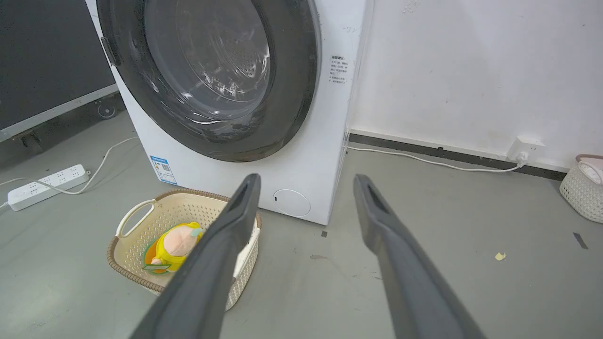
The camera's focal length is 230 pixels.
From the lens, the spot at pixel (341, 36) is about 14.8 inches away.
From the spot at pixel (182, 162) to the spot at pixel (114, 189) it is 13.3 inches.
The Euclidean distance from the spot at pixel (341, 36) to the spot at pixel (188, 127) measures 15.7 inches.
Measured in 3D, the distance from the spot at pixel (461, 248) to the spot at pixel (499, 121) is 21.2 inches.
The spot at pixel (114, 189) lies at roughly 31.9 inches from the camera.
The range from the camera to the spot at pixel (182, 162) is 27.6 inches.
The depth of the spot at pixel (188, 127) is 21.8 inches.
The depth of the spot at pixel (461, 248) is 26.1 inches.
